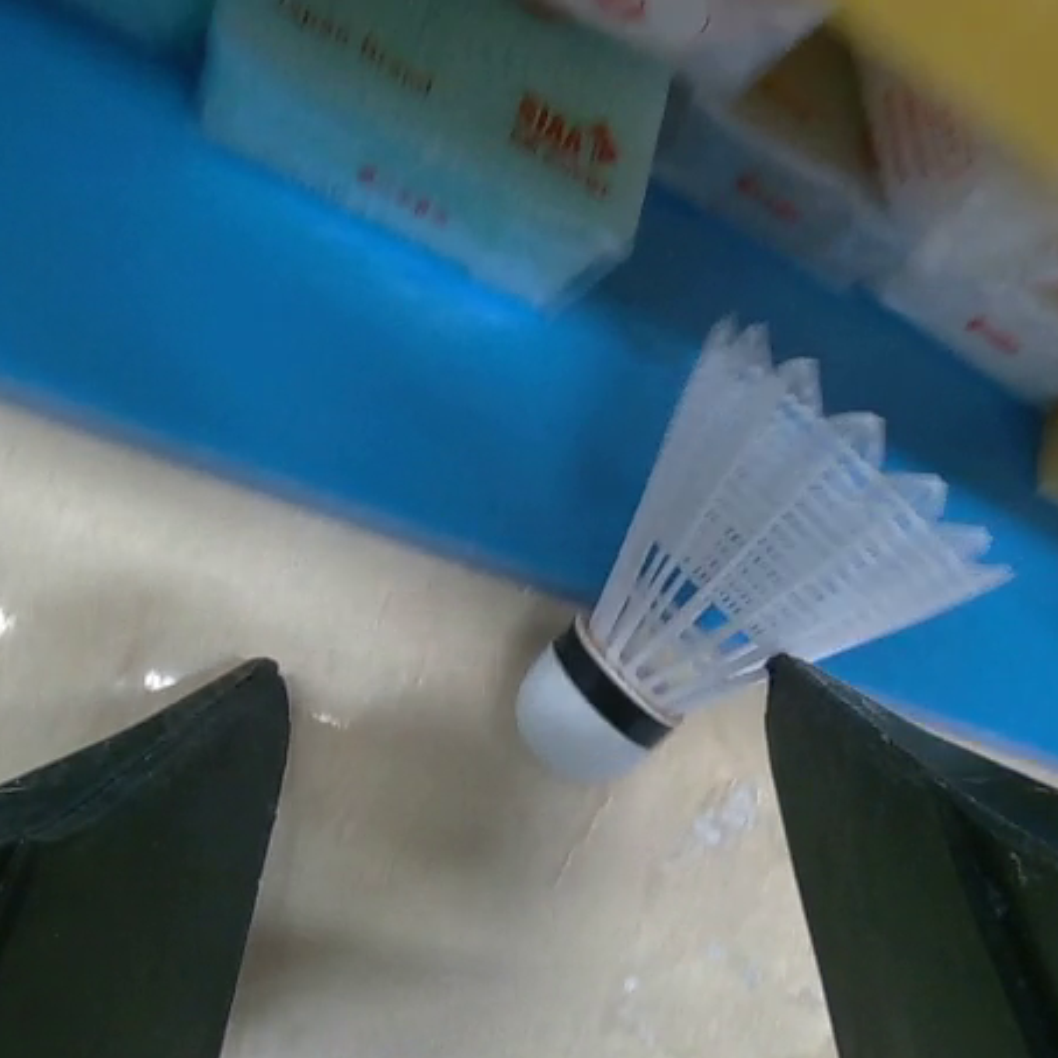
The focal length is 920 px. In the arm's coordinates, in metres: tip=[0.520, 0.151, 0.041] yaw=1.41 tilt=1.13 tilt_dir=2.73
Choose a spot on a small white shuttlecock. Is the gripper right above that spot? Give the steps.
Small white shuttlecock: at (772, 544)
Where the gripper would land: (466, 687)
Error right in the picture ≈ 0.026 m
Error up in the picture ≈ 0.018 m
Picture right, in the arm's axes = (cos(yaw), sin(yaw)) = (cos(1.41), sin(1.41)) = (0.160, 0.987)
Picture up, in the arm's axes = (-sin(yaw), cos(yaw)) = (-0.987, 0.160)
Move = error right × picture right + error up × picture up = 0.026 × (0.160, 0.987) + 0.018 × (-0.987, 0.160) = (-0.014, 0.029) m
New position = tip + move = (0.520, 0.151) + (-0.014, 0.029) = (0.506, 0.180) m
Distance to move = √((-0.014)² + 0.029²) = 0.032 m
Lined up (within 0.02 m)? 0.032 ≥ 0.02, so no
